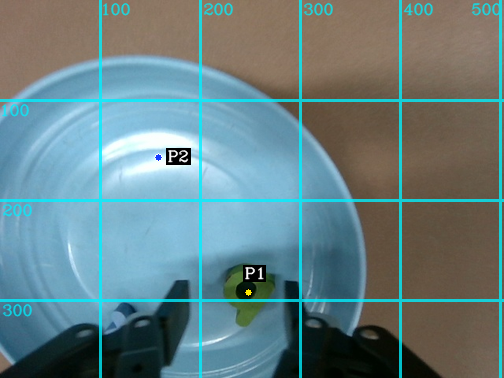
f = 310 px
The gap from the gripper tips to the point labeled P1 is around 0.01 metres.
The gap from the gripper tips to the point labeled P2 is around 0.09 metres.
